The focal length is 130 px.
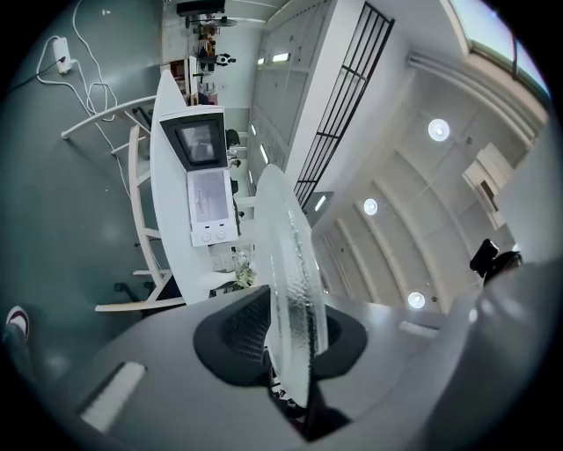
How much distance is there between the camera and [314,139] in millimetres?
2737

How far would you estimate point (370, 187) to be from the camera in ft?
13.350

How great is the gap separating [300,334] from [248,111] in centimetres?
636.8

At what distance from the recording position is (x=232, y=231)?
2.292ft

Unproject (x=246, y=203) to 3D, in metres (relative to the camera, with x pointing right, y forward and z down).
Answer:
(-0.951, 3.825, -0.616)

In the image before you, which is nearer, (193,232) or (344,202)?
(193,232)

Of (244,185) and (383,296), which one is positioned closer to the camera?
(383,296)

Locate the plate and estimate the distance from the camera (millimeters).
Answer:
(290, 265), 87 millimeters

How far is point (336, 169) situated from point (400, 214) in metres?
2.328

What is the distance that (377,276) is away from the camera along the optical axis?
3.667 metres

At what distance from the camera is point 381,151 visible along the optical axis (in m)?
3.174

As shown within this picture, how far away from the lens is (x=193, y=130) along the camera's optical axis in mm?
426

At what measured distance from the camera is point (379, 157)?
10.953 ft

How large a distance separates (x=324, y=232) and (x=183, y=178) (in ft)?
19.955

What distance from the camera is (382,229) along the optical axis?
368.8cm

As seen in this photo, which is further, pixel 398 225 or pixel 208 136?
pixel 398 225

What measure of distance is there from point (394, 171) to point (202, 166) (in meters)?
4.920

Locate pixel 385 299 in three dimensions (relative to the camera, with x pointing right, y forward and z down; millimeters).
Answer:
(3495, 3304, 2465)
